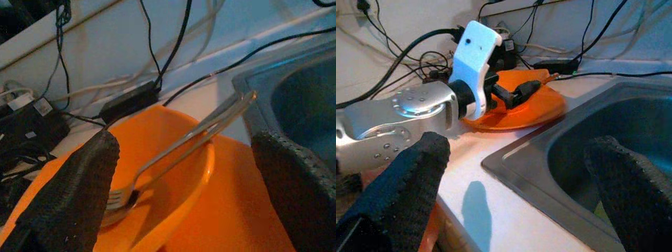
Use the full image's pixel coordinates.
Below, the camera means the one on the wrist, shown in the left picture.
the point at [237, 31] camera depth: 39.1 cm.
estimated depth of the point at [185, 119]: 19.9 cm.
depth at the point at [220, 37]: 39.9 cm.
